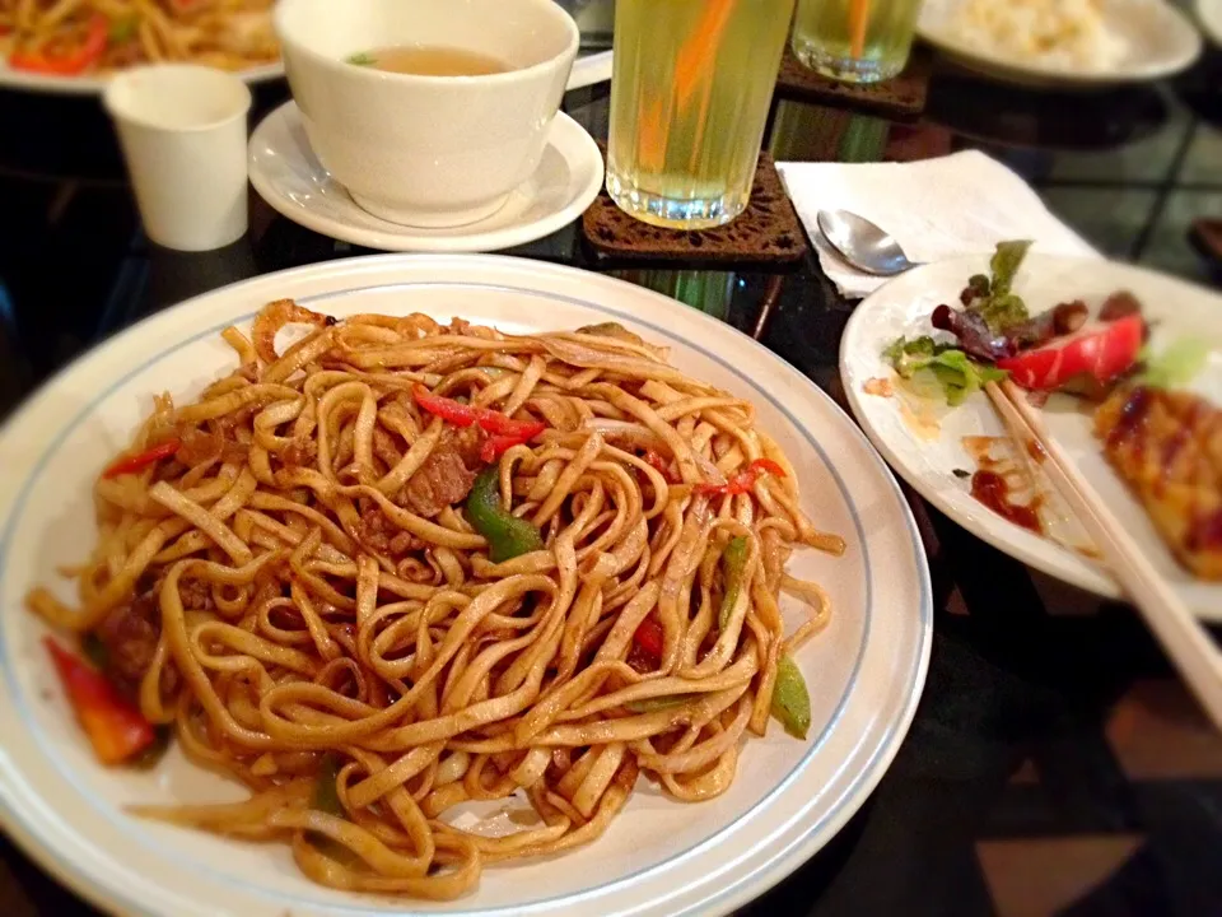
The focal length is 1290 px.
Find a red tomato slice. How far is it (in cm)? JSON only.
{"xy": [1080, 355], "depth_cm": 43.7}
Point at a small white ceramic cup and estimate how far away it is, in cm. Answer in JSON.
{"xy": [185, 152], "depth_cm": 44.2}
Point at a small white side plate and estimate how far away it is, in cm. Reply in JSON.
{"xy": [362, 227], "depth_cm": 52.6}
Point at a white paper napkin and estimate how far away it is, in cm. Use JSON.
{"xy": [924, 209], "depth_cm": 60.2}
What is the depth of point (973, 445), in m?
0.473
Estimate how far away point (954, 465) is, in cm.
46.3
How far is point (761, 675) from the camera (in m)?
0.398
